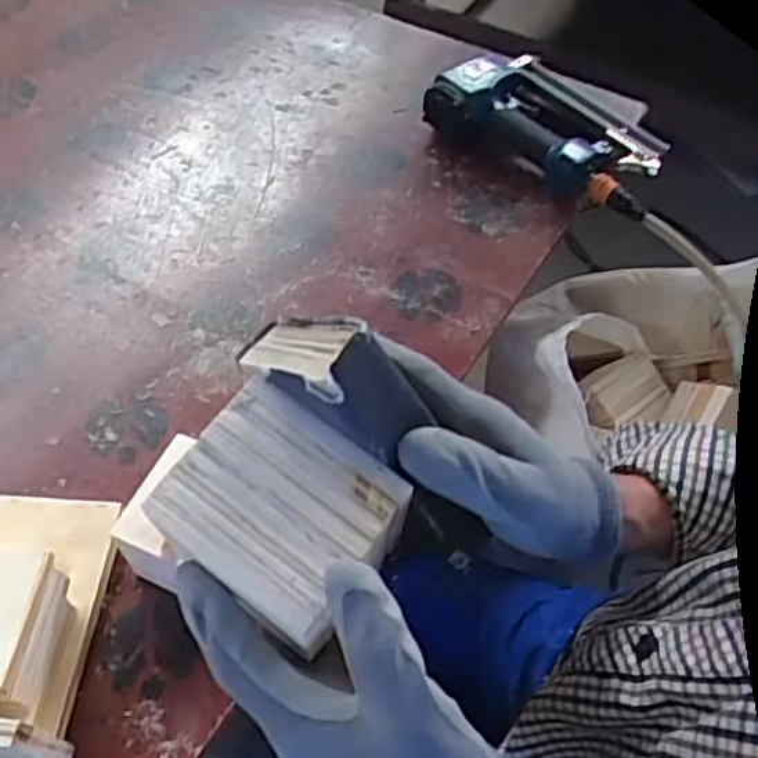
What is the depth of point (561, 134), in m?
0.864
